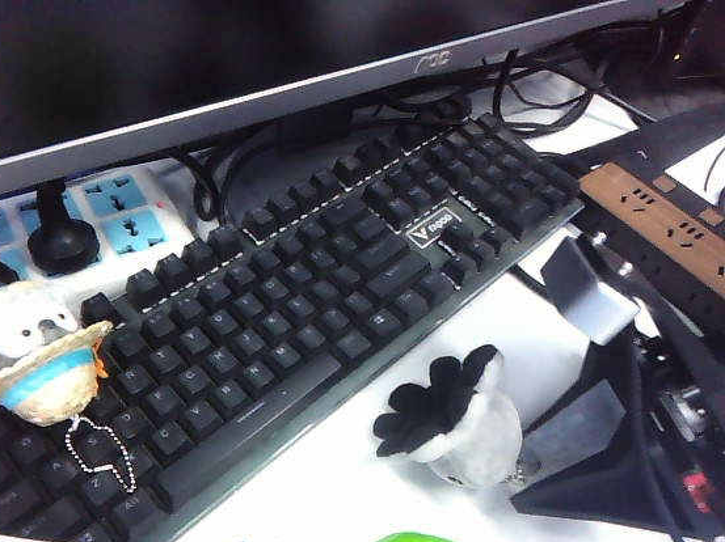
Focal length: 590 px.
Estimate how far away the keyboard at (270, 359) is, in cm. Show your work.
Actual size ≈ 13.0 cm
Endpoints: (203, 240), (308, 427)
Size in the image = √((308 - 203)² + (427 - 240)²) = 214 px
Depth = focal length · actual size / size in the image = 590 · 13.0 / 214 = 35.8 cm
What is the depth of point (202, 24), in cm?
25.6
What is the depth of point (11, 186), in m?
0.26
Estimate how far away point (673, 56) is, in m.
0.55
